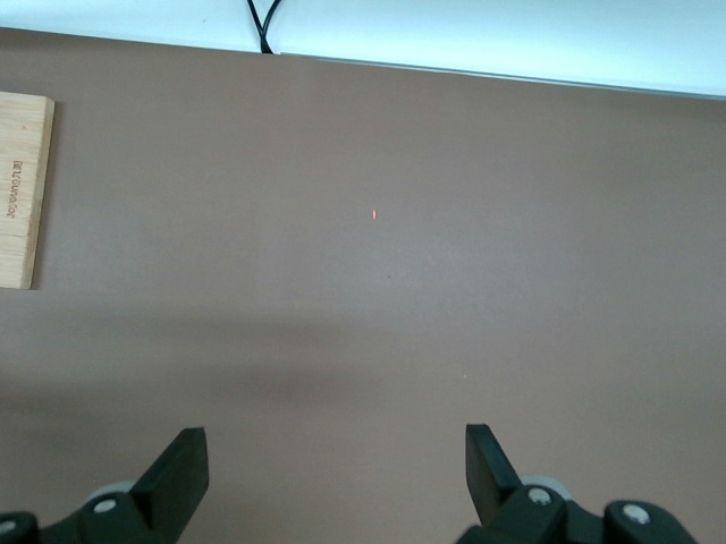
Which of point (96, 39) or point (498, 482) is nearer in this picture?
point (498, 482)

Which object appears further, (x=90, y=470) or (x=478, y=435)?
(x=90, y=470)

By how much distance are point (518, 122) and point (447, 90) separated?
102 millimetres

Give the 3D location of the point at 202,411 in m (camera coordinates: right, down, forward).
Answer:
(-0.203, 0.172, 0.543)

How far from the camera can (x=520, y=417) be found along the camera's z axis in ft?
1.809

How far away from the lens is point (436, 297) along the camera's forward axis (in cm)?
55.5

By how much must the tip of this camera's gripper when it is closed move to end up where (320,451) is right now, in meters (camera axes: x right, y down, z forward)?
(-0.046, 0.162, 0.380)

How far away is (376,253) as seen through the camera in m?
0.556

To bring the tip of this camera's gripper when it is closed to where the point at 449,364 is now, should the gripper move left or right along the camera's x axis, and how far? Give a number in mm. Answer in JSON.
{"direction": "right", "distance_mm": 116}

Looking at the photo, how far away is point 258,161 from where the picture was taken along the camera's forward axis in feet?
1.829

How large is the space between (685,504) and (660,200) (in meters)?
0.390

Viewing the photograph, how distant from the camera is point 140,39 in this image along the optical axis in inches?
22.13

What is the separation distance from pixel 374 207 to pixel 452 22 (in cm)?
26.6

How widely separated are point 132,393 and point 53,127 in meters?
0.352

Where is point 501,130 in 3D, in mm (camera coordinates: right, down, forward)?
(176, -185, 566)

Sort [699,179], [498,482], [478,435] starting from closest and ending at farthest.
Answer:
1. [498,482]
2. [478,435]
3. [699,179]

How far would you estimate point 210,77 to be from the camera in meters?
0.561

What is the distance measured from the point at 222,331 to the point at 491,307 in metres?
0.339

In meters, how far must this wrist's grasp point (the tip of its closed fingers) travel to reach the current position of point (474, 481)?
0.053

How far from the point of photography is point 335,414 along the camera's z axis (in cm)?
54.7

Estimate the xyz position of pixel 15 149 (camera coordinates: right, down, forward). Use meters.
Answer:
(-0.433, -0.154, 0.537)

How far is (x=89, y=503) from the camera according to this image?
0.103 metres

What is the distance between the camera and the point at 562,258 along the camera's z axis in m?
0.561

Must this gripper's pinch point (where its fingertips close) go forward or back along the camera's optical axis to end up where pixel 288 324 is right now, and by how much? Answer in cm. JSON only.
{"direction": "forward", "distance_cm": 38.6}

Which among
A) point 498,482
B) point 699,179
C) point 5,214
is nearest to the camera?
point 498,482

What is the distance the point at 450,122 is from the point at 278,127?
0.222 metres
